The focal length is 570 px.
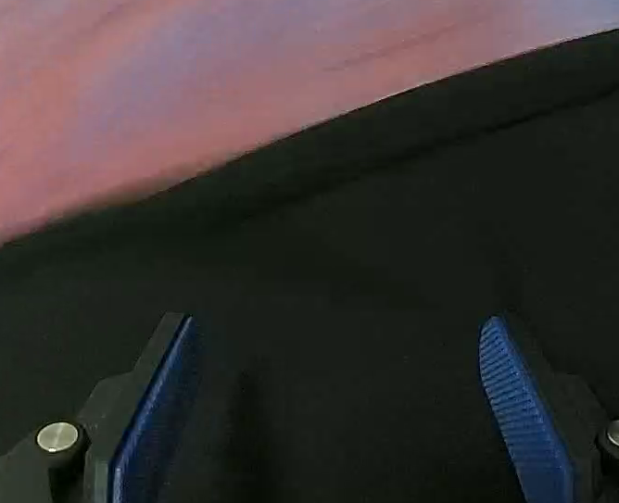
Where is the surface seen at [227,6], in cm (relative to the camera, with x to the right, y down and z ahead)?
(-2.5, -7.3, 15.9)

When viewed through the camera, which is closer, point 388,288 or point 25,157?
point 388,288

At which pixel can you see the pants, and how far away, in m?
(608, 235), 0.100 m

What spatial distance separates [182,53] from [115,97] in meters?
0.03

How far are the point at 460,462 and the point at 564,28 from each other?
8.9 cm

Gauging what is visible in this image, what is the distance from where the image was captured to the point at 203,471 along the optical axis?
12.6cm

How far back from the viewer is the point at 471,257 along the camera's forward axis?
0.366 ft

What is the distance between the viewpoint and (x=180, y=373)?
4.13 inches

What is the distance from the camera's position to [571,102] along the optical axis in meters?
0.10

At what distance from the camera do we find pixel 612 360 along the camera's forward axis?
94mm

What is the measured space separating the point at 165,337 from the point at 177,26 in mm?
110

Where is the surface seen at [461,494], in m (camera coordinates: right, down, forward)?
(0.028, 0.047, 0.099)

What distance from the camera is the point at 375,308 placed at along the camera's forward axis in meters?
0.12

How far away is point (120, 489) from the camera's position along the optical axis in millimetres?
71

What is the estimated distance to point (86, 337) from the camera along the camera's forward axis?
156mm

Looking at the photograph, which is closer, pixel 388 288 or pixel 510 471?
pixel 510 471

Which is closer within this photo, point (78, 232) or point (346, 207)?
point (346, 207)
